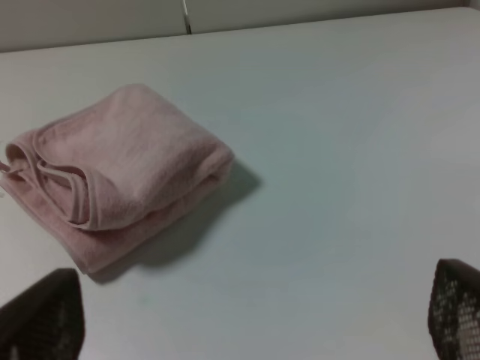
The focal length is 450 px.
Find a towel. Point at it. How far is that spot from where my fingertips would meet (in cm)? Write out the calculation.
Where the fingertips would meet: at (256, 299), depth ~ 12.0 cm
Towel: at (120, 172), depth ~ 42.9 cm
Forward = object depth - fingertip depth = 42.9 - 12.0 = 30.9 cm
Right of the fingertips ~ -11.7 cm
Down from the fingertips ~ -4.0 cm
Total distance = sqrt(forward**2 + right**2 + down**2) = sqrt(30.9**2 + (-11.7)**2 + (-4.0)**2) = 33.3 cm
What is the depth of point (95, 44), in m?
0.666
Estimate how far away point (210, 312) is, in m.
0.390
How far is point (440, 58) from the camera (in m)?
0.570
